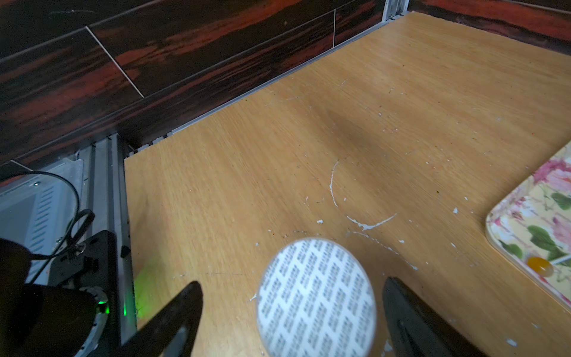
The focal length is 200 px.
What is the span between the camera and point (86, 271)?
0.23m

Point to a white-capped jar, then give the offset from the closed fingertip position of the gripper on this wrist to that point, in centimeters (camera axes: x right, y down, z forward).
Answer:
(315, 296), offset (1.2, 0.1, -0.4)

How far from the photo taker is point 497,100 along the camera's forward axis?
0.29 m

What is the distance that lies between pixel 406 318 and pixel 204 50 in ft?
1.51

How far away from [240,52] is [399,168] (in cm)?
37.1

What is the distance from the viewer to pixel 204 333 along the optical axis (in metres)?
0.20

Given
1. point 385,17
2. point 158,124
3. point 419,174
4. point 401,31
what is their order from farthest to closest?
point 385,17 → point 401,31 → point 158,124 → point 419,174

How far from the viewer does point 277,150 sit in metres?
0.31

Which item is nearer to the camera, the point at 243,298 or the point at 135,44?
the point at 243,298

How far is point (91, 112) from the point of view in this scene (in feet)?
1.14

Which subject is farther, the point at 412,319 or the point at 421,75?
the point at 421,75

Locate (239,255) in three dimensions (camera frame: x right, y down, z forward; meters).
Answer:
(-0.057, 0.084, 0.231)

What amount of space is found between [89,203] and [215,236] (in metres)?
0.22

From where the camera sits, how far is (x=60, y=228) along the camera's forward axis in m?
0.28

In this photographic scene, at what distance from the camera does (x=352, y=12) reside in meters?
0.49

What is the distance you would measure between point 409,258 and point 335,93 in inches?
10.82

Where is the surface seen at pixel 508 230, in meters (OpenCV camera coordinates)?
(0.220, 0.050, 0.199)

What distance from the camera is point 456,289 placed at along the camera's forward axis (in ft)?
0.60
